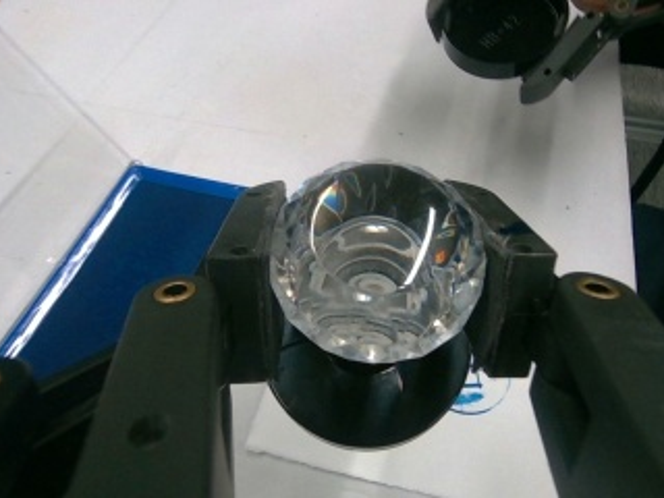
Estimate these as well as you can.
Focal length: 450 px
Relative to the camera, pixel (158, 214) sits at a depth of 232mm.
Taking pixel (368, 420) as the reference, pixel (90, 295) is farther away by 105mm.
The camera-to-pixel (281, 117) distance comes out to 288mm.
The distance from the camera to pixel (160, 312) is 70mm.
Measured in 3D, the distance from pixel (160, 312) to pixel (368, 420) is 56mm.
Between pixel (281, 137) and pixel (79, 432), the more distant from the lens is pixel (281, 137).
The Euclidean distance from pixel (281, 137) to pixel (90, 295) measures 139mm.
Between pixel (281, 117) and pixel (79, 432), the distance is 250mm.
